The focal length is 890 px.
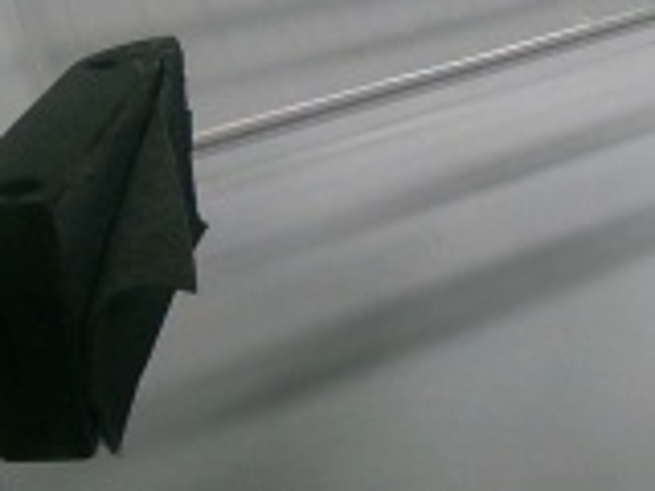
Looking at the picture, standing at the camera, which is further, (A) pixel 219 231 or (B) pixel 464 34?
(B) pixel 464 34

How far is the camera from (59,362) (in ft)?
0.263

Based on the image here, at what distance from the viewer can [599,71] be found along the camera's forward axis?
0.163m

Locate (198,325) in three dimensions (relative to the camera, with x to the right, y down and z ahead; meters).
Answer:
(-0.018, 0.011, 0.133)

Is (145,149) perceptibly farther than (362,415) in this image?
No

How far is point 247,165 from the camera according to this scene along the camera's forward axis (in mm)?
145

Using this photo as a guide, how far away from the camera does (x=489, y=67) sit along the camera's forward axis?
0.160 m

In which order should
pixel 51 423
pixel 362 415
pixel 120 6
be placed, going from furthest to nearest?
1. pixel 120 6
2. pixel 362 415
3. pixel 51 423

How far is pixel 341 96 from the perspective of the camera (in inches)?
6.00

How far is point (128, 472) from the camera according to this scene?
12.3cm

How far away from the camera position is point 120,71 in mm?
98

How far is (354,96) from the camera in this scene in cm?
15.3

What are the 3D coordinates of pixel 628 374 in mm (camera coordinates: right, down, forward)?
(47, 20, 136)

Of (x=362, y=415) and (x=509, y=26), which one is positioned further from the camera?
(x=509, y=26)

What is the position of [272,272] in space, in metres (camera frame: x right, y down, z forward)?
(-0.008, 0.004, 0.138)

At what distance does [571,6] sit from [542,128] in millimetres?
31

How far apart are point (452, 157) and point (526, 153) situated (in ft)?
0.044

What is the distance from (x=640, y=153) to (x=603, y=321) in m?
0.035

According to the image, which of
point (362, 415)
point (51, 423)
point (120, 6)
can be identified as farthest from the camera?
point (120, 6)

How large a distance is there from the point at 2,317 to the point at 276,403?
5.7 cm

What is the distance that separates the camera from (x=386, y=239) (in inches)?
5.60

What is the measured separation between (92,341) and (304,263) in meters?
0.060
